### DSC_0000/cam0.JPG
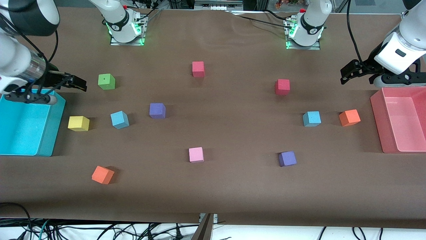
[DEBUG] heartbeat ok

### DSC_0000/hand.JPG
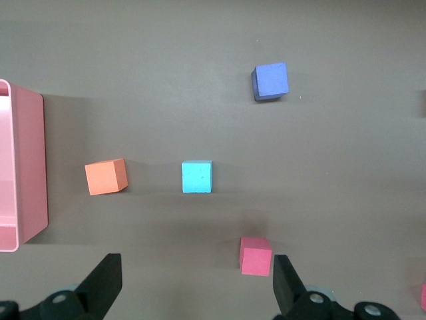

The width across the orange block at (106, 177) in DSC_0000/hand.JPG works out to 3.2 in.
